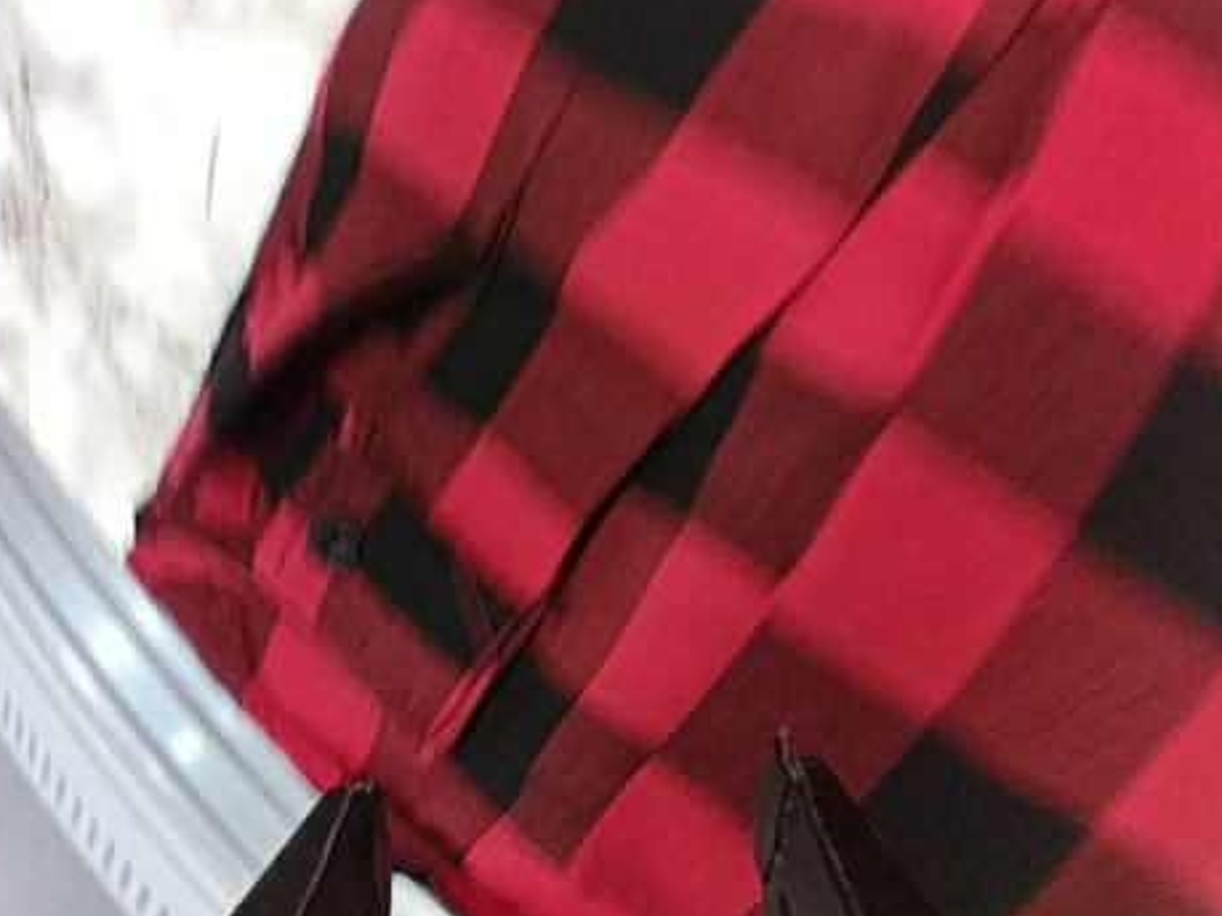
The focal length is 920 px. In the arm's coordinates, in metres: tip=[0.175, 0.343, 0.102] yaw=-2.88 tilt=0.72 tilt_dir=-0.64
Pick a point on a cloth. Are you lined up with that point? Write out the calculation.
Cloth: at (823, 302)
Where the gripper would land if lowered straight down: (748, 670)
Offset right in the image ≈ 0.016 m
Offset up in the image ≈ 0.067 m
Image right, in the arm's axes = (cos(yaw), sin(yaw)) = (cos(-2.88), sin(-2.88)) = (-0.966, -0.259)
Image up, in the arm's axes = (-sin(yaw), cos(yaw)) = (0.259, -0.966)
Move = offset right × image right + offset up × image up = 0.016 × (-0.966, -0.259) + 0.067 × (0.259, -0.966) = (0.002, -0.069) m
Goal = tip + move = (0.175, 0.343) + (0.002, -0.069) = (0.177, 0.274) m
Length of the move = √(0.002² + (-0.069)²) = 0.069 m
Lined up (within 0.02 m)? 0.069 ≥ 0.02, so no
